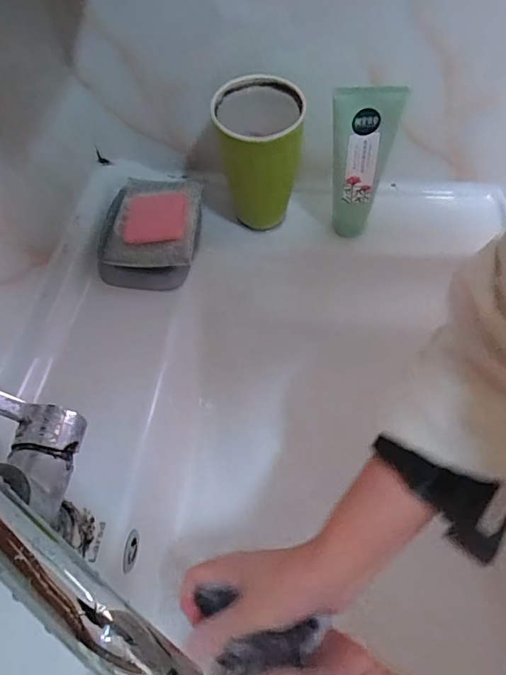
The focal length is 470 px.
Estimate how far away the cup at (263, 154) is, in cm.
45.1
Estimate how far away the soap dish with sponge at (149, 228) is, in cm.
48.0
